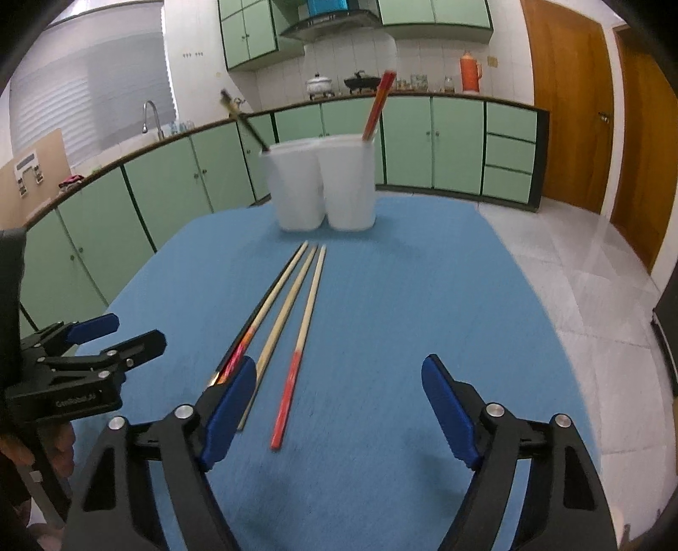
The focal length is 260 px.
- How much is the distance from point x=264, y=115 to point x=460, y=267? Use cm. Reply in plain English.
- Looks like 214.4 cm.
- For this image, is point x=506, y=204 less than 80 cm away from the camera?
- No.
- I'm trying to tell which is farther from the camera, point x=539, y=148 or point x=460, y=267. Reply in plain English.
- Looks like point x=539, y=148.
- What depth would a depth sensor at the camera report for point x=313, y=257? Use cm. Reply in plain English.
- 30.7 cm.
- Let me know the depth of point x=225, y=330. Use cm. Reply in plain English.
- About 22.8 cm from the camera.
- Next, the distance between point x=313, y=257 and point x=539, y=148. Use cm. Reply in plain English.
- ~179.9 cm
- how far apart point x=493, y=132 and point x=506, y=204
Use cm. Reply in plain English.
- Approximately 52.3 cm.
